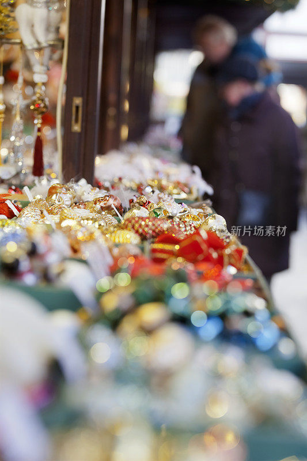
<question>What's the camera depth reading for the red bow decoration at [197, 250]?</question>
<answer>1.20 m.</answer>
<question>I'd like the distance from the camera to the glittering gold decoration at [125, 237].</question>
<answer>Close to 1.24 m.</answer>
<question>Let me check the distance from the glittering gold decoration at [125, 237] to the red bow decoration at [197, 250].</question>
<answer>That's roughly 0.12 m.</answer>
